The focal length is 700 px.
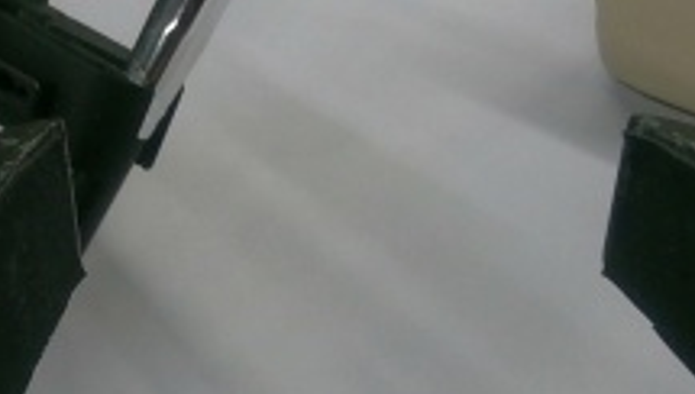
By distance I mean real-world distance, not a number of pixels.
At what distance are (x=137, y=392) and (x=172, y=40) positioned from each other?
0.133 m

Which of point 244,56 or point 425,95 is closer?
point 425,95

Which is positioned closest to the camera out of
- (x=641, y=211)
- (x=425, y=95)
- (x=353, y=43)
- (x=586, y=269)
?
(x=641, y=211)

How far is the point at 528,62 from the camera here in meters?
0.279

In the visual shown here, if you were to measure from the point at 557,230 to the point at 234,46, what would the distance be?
196 millimetres

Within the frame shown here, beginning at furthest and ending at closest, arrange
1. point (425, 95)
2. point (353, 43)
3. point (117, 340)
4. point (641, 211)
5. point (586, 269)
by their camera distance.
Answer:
point (353, 43), point (425, 95), point (117, 340), point (586, 269), point (641, 211)

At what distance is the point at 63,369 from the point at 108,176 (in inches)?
4.96

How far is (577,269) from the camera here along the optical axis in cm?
21.4

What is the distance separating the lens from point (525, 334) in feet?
0.674

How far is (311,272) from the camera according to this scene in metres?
0.243

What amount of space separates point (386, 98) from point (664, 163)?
0.203 m

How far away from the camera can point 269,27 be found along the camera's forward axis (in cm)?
35.3

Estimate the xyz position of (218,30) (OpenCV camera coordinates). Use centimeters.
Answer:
(-6.9, -8.9, 36.7)

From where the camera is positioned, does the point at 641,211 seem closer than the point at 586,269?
Yes

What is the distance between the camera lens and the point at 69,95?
0.474 feet

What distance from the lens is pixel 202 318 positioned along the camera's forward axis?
244 mm

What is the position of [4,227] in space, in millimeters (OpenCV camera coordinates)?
(-39, 3, 77)

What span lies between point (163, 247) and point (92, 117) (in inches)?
5.26

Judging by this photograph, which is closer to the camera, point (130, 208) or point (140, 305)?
point (140, 305)

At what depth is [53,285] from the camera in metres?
0.091

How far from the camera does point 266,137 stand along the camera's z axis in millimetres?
297

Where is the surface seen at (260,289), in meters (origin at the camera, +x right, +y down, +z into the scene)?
(-0.031, 0.032, 0.244)

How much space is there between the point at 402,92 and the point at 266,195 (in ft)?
0.231
